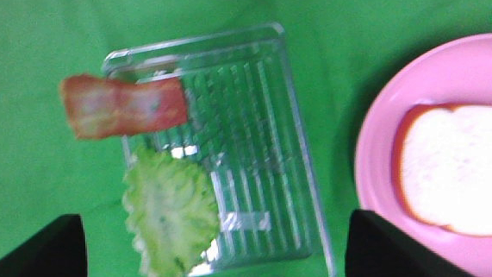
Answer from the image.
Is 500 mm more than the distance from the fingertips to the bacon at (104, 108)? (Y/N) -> Y
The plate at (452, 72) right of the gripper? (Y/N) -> Y
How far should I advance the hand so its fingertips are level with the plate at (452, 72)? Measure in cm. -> ~22.5 cm
